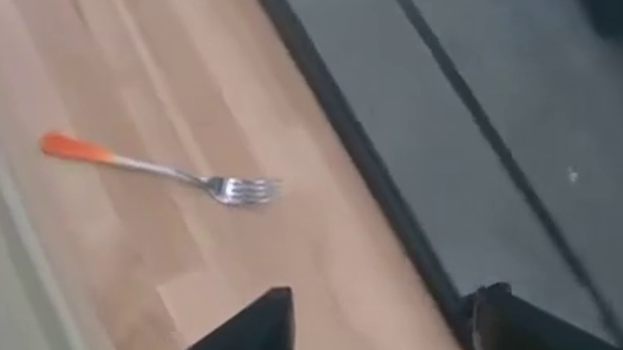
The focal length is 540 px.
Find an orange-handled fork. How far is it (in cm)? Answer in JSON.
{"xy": [161, 171], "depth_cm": 47.8}
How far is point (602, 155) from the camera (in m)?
2.33
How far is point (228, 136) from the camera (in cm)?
52.5
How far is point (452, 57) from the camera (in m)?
2.13
